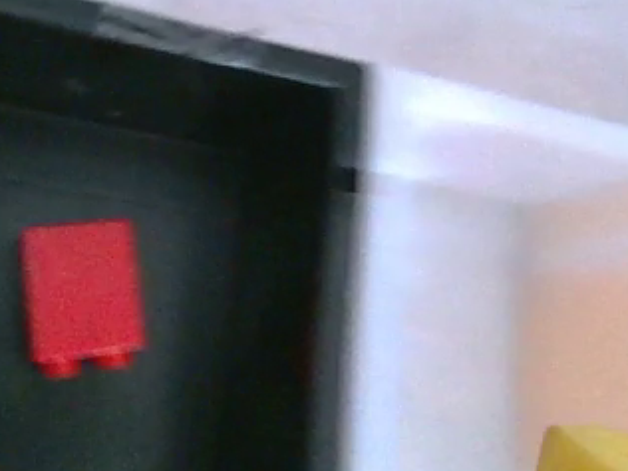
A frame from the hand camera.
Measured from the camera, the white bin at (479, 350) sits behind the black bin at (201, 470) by 52 millimetres.
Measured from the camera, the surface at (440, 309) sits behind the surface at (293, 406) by 96 millimetres.
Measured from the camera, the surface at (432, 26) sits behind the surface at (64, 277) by 109 millimetres.
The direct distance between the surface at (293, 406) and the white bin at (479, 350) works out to 123 millimetres.
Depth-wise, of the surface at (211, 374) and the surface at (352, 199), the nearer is the surface at (352, 199).
